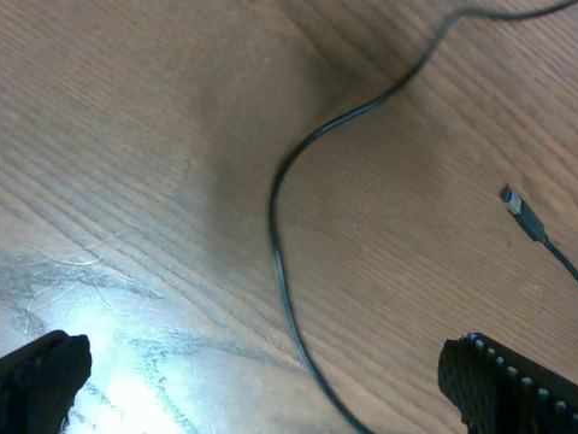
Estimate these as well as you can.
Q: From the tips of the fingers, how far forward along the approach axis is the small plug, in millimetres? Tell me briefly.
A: That'd be 182 millimeters.
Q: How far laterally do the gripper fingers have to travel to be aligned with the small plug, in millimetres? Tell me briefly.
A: Estimate: 179 millimeters right.
